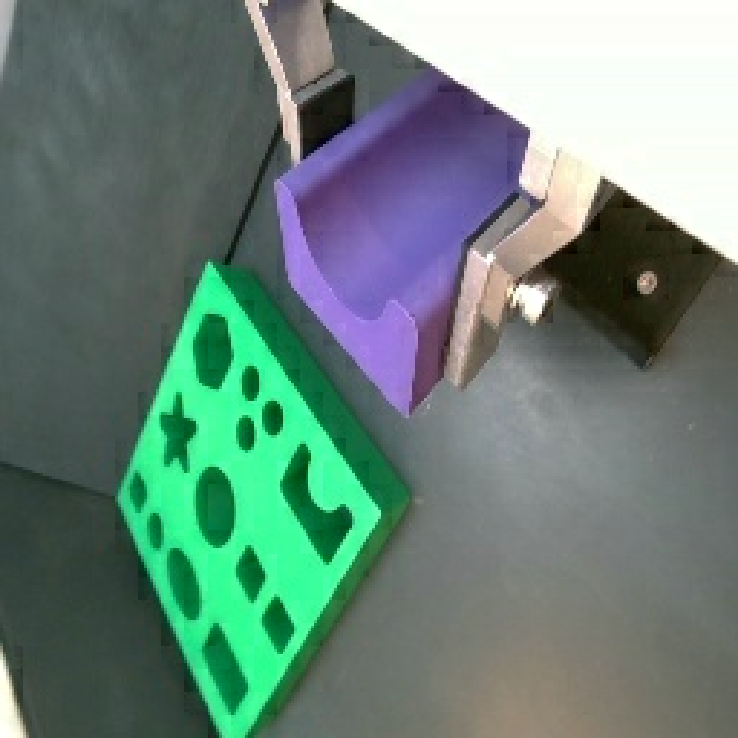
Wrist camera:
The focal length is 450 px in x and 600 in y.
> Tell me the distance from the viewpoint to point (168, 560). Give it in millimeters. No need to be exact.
430 millimetres
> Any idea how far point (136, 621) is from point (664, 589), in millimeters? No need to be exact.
469 millimetres
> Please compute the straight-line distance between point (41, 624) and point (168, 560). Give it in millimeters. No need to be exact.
127 millimetres
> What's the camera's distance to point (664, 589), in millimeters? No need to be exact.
260 millimetres
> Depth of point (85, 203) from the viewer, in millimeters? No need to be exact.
410 millimetres
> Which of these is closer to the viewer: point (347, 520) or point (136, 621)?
point (347, 520)
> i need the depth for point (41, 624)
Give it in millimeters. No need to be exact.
425 millimetres
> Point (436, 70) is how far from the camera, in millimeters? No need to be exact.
162 millimetres
